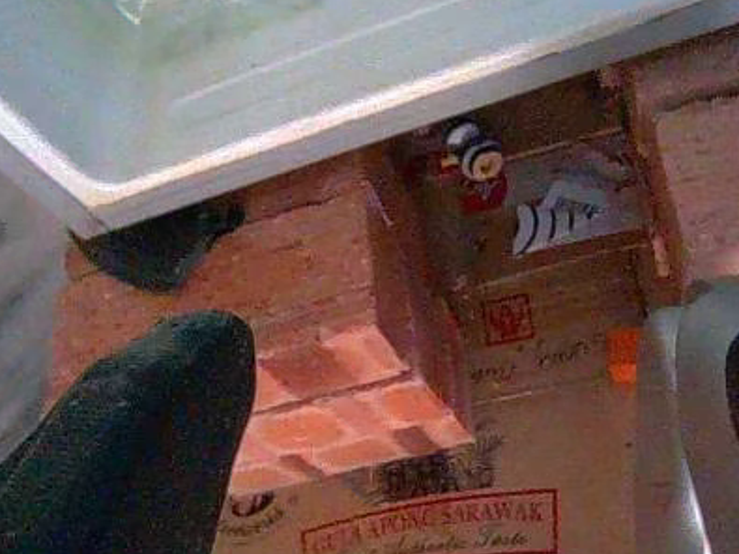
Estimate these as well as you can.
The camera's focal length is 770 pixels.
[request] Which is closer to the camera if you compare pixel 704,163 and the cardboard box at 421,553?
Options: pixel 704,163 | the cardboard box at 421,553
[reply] pixel 704,163
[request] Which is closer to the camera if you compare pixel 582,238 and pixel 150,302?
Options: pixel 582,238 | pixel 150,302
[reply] pixel 150,302
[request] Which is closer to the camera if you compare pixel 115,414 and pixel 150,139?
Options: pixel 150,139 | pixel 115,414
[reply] pixel 115,414
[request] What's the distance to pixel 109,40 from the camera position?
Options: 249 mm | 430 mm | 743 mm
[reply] 430 mm
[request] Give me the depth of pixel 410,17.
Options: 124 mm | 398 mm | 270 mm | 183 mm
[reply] 398 mm
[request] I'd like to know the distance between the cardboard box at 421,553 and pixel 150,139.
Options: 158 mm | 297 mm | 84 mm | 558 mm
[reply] 297 mm
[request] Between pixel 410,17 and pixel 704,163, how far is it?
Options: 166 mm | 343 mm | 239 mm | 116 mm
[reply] 166 mm
